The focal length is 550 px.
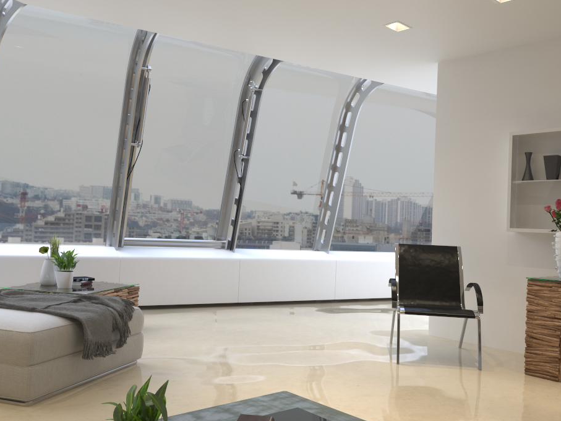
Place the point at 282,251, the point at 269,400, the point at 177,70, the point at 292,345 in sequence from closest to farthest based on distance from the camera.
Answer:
the point at 269,400, the point at 292,345, the point at 177,70, the point at 282,251

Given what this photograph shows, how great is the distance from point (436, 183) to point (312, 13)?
88.5 inches

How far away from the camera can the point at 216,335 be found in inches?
207

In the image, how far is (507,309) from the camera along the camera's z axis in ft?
16.9

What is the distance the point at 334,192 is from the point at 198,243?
2.15m

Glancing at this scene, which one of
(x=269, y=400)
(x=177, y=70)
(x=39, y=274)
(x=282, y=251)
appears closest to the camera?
(x=269, y=400)

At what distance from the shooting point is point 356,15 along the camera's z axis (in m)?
4.69

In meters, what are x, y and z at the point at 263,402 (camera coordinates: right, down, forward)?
(-0.10, 1.14, 3.28)

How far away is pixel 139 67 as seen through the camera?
6.14 metres

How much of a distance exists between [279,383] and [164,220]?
12.7 ft

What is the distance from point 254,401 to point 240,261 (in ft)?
13.0

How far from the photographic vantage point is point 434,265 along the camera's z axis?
5.16m

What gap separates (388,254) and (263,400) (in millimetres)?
5776

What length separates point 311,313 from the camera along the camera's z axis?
271 inches

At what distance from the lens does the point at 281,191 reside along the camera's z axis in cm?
784

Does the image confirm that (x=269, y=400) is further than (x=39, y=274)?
No

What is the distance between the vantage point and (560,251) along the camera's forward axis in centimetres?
428

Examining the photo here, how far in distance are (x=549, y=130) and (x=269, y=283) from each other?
402cm

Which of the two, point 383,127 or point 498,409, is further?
point 383,127

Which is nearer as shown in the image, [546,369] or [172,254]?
[546,369]

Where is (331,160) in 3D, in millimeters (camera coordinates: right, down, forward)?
(758, -744, 8078)

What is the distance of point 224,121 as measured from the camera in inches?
281

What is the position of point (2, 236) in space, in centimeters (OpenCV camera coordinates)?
(-316, 30, 632)
